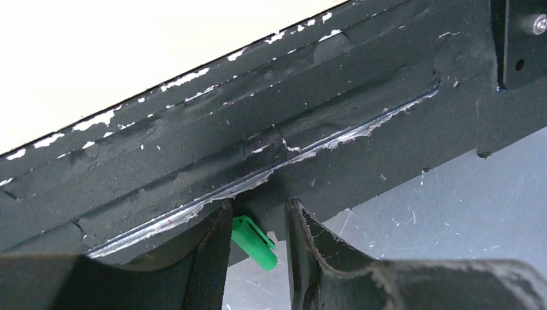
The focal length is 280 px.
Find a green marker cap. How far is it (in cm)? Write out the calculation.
Pixel: (249, 238)
Opposite edges: (245, 251), (263, 233)
Size in pixels = √((263 − 245)² + (251 − 233)²) = 25 px
Physical size ≈ 1.5 cm
Depth = focal length × physical size / size in pixels = 280 × 1.5 / 25 = 16.8 cm
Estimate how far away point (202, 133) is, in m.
0.137
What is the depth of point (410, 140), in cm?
16.5
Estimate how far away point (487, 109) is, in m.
0.169
